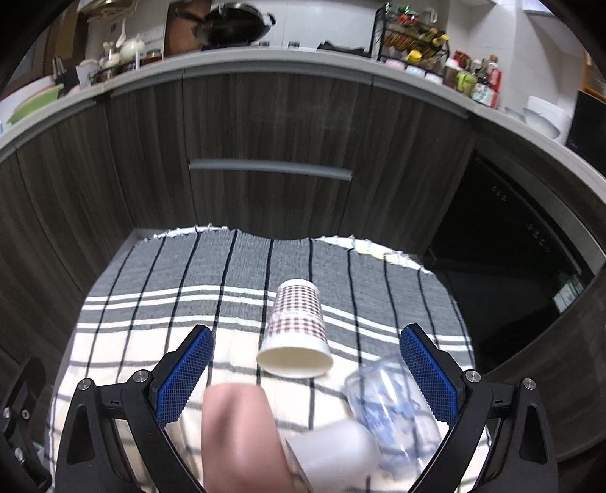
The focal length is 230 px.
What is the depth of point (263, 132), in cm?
65.1
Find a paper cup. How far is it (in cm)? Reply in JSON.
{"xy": [293, 350], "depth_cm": 18.9}
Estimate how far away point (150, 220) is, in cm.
89.4
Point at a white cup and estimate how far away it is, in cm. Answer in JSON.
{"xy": [335, 456], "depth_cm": 12.7}
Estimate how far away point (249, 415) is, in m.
0.149
